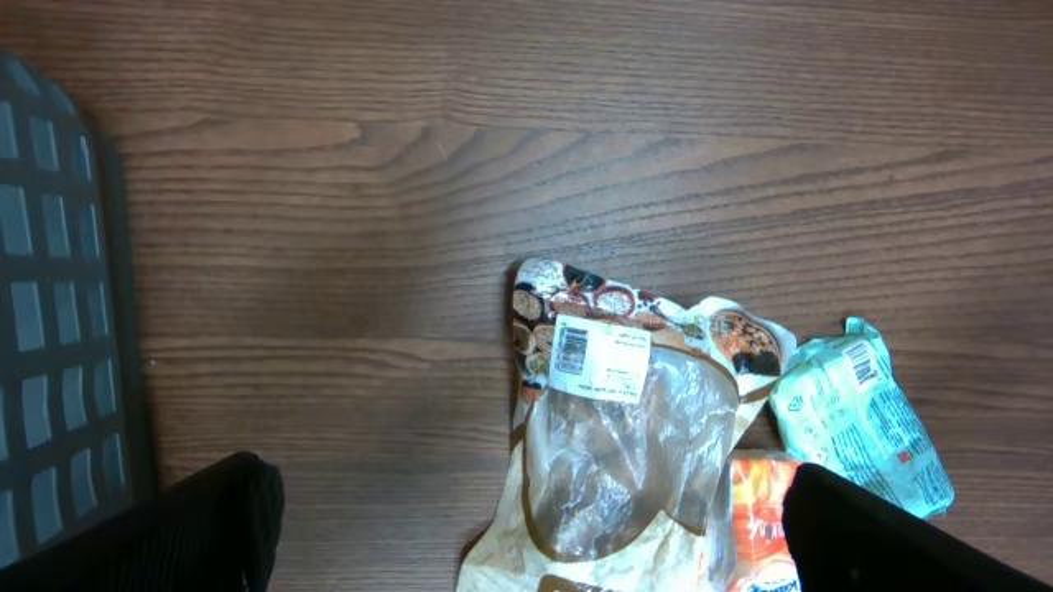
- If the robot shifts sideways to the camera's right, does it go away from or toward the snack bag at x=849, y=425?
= toward
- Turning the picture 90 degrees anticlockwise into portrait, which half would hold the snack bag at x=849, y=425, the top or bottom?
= top
